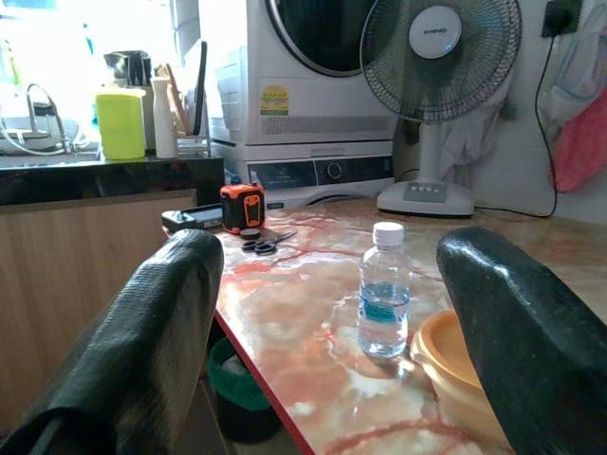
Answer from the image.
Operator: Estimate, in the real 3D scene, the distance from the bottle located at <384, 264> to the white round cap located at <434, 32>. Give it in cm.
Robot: 68.9 cm
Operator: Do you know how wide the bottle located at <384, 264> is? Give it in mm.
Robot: 49 mm
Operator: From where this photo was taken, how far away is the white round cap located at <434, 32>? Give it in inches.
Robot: 33.2 in
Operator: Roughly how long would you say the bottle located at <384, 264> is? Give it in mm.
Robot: 139 mm
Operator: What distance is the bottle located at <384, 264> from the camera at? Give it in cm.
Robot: 38.0 cm
